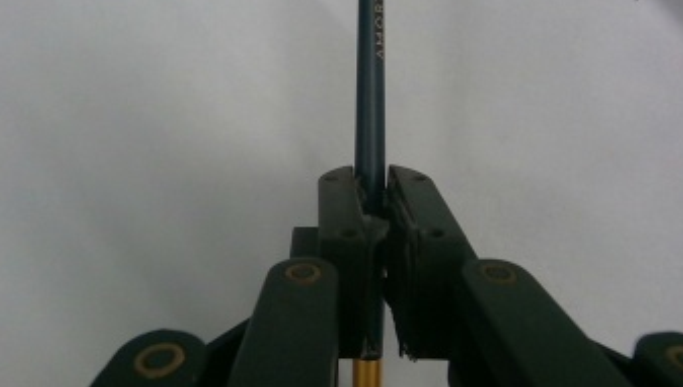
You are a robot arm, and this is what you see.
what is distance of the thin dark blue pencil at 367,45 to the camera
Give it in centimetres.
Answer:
The thin dark blue pencil at 367,45 sits about 9.8 cm away.
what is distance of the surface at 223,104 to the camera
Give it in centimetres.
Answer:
The surface at 223,104 sits about 15.1 cm away.
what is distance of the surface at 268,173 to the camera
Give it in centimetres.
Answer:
The surface at 268,173 sits about 15.0 cm away.
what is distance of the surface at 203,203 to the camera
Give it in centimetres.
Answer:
The surface at 203,203 sits about 15.1 cm away.
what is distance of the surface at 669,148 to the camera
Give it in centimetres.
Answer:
The surface at 669,148 sits about 14.5 cm away.
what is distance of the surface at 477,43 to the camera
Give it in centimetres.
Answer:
The surface at 477,43 sits about 14.8 cm away.
